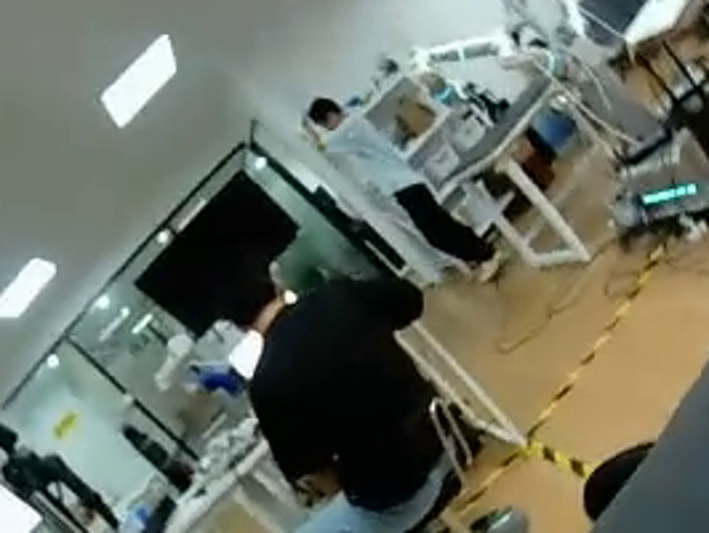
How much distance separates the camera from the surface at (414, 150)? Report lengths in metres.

roughly 4.5 meters

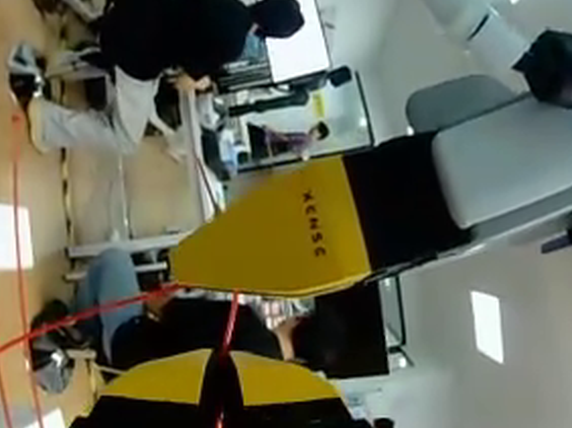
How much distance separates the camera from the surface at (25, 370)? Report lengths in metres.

roughly 1.4 meters

